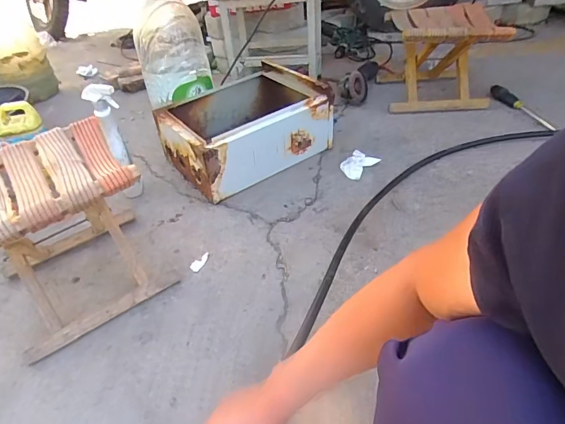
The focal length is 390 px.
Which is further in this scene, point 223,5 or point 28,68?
point 28,68

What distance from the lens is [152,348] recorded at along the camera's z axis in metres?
0.682

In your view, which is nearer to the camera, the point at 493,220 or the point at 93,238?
the point at 493,220

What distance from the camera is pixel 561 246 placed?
0.171 m

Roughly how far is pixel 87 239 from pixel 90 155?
0.253 meters

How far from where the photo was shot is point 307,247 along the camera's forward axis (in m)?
0.841

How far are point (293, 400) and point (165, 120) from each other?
0.774 metres

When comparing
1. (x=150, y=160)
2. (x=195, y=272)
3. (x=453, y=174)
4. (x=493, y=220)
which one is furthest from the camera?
(x=150, y=160)

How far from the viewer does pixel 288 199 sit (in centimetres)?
96.7

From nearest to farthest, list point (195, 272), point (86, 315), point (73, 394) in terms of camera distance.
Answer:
point (73, 394), point (86, 315), point (195, 272)

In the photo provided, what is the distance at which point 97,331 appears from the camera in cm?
70.1

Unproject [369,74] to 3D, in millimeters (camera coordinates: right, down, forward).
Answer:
(308, -489, 1398)

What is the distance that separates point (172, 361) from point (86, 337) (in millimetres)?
175

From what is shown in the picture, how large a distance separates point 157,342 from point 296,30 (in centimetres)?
118.8

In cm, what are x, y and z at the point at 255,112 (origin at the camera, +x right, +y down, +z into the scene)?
(-8.5, -30.6, 119.0)

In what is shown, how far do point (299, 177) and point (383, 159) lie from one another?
22.9cm

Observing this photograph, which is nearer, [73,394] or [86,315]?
[73,394]

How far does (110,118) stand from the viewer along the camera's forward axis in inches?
34.18

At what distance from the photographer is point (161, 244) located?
86.7cm

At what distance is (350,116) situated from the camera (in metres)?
1.256

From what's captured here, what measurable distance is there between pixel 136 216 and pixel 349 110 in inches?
29.51

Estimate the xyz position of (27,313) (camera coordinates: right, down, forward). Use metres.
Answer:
(-0.504, 0.201, 0.735)

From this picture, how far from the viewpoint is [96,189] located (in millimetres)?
578
